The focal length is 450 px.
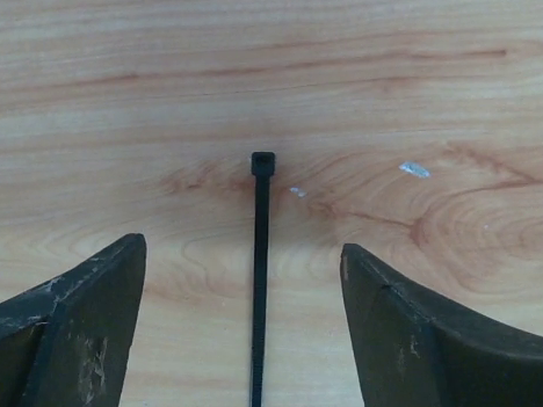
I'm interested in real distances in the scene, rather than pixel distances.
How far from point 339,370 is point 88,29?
15.1 centimetres

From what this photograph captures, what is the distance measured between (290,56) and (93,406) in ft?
0.39

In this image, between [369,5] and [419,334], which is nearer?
[419,334]

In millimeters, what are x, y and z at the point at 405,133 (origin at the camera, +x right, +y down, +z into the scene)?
(45, -24, 156)

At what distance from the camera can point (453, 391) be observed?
73 millimetres

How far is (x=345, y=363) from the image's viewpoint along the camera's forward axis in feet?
0.55

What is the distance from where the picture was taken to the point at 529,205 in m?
0.16

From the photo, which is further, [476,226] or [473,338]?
[476,226]

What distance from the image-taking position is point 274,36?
152 millimetres

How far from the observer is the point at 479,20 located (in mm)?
151

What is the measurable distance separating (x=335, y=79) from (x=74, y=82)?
3.58 inches

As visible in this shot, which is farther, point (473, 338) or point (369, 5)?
point (369, 5)

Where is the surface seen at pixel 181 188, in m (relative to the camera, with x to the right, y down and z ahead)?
(-0.032, -0.005, 0.159)

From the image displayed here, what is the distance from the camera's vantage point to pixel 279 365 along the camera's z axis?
0.548 feet

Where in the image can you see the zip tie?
(259, 315)

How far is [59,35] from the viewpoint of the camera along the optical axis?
152 millimetres

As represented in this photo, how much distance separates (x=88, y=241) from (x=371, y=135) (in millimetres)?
108

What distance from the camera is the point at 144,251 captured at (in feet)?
0.52
